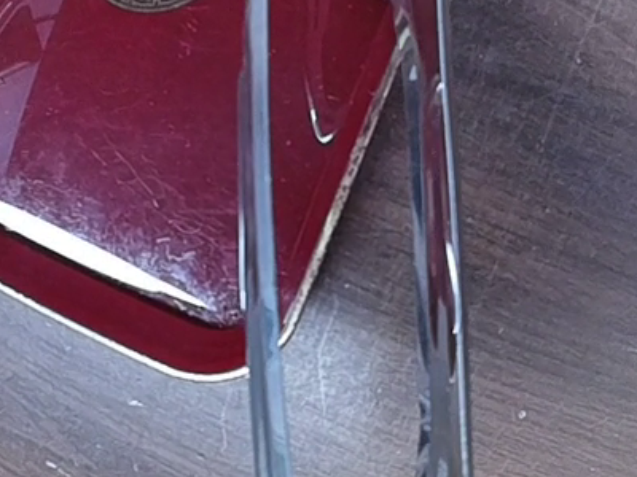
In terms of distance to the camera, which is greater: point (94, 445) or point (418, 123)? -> Probably point (94, 445).
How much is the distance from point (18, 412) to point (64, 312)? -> Approximately 6.9 cm.
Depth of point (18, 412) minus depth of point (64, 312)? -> About 3.2 cm further away.
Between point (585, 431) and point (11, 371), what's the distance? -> About 20.5 cm.
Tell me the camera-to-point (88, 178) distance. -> Depth: 15.7 cm.
